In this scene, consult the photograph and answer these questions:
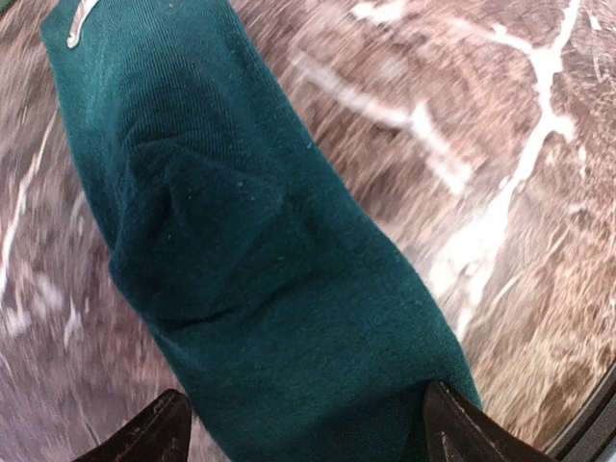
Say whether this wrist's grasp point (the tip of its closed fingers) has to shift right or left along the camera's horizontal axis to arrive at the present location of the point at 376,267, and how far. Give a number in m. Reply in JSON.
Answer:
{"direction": "right", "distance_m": 0.019}

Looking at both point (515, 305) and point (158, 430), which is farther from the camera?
point (515, 305)

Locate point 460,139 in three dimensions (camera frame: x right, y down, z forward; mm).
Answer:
(52, -30, 95)

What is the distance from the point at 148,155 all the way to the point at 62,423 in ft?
0.405

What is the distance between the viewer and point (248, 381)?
89mm

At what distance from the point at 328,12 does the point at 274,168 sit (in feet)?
0.205

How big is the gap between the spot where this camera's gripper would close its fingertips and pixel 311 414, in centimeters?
0.3

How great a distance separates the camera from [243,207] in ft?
0.277

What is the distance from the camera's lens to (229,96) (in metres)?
0.087

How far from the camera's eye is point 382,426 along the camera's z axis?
8.9 centimetres

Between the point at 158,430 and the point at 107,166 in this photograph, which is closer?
the point at 158,430

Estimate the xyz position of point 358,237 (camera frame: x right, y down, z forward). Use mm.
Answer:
(16, 1, 88)

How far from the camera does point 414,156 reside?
0.314 ft

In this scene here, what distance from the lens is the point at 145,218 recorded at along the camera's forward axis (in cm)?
8.2

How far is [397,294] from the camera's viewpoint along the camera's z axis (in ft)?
0.286

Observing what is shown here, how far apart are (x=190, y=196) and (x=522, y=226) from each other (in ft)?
0.341

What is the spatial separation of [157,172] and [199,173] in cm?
1.2

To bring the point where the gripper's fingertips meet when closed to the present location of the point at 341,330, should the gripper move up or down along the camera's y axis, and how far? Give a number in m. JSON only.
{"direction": "up", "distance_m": 0.025}

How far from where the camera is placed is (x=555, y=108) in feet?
0.306

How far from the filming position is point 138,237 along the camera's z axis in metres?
0.083

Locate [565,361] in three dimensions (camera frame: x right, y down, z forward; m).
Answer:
(0.103, 0.050, 0.092)

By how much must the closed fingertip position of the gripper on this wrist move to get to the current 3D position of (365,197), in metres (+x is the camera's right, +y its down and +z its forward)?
(0.017, -0.062, 0.006)

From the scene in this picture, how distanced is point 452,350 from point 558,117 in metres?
0.094

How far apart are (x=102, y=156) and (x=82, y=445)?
0.397 ft
